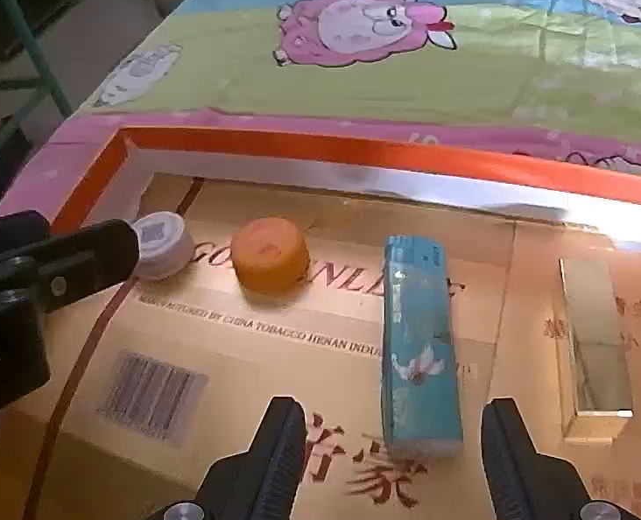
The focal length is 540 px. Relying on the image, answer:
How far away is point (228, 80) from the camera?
0.31m

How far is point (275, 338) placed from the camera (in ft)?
0.63

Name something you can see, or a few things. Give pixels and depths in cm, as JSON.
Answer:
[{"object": "blue lighter", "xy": [421, 345], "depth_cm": 16.5}, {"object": "gold lighter", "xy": [594, 352], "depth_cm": 14.5}]

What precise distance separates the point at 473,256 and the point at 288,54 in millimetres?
192

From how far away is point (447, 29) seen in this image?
12.09 inches

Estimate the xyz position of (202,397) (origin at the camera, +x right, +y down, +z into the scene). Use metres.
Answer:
(-0.041, 0.047, 0.179)

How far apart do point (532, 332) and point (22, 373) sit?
15.5cm

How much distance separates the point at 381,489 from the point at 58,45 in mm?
2384

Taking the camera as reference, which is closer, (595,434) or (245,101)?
(595,434)

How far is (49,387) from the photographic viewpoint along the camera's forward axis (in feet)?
0.63

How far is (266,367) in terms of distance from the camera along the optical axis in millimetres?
183

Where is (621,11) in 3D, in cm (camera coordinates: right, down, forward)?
(19.8, -17.3, 29.8)

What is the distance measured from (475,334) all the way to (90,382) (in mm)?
144

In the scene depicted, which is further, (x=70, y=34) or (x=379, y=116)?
(x=70, y=34)

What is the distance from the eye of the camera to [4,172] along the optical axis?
57.00 inches

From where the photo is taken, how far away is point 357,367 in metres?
0.18

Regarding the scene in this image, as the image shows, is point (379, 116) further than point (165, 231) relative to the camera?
Yes

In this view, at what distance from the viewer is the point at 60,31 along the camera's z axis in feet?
6.86
